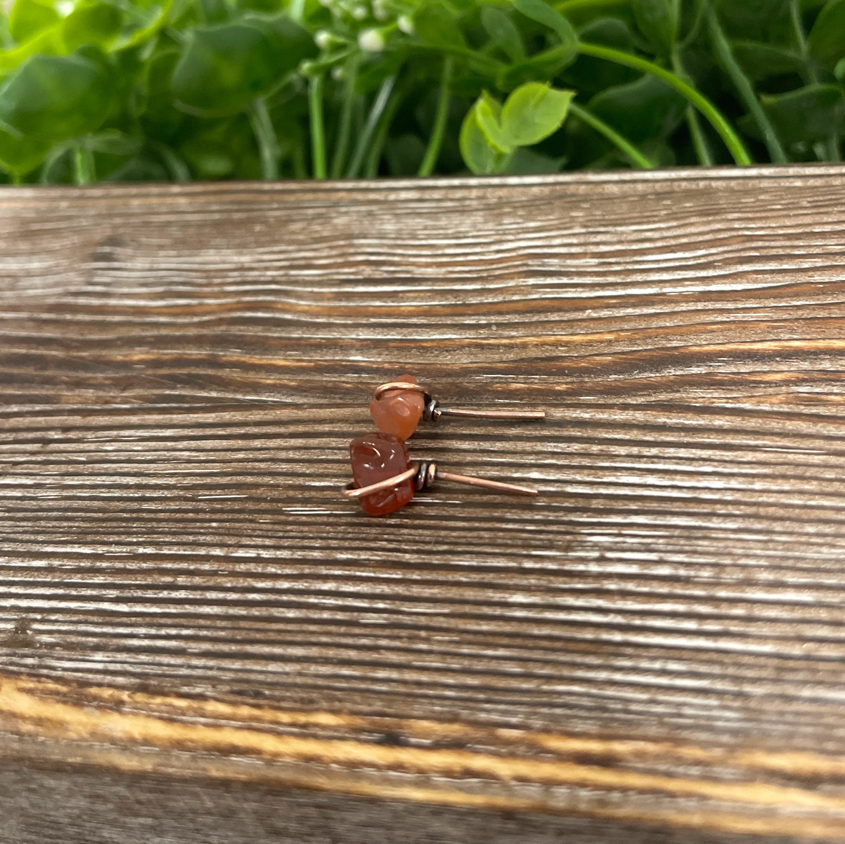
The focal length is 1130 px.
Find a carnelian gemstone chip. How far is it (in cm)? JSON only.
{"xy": [381, 468], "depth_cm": 11.9}
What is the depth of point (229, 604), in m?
0.115
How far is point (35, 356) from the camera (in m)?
0.141
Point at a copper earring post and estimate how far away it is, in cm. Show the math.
Location: (434, 474)
Edges: (348, 484), (537, 491)
Size in pixels = √((537 − 348)² + (491 − 484)²) = 189 px
Actual size ≈ 2.0 cm
Distance = focal length × actual size / size in pixels = 1130 × 2.0 / 189 = 12.0 cm
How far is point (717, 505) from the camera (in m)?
0.113
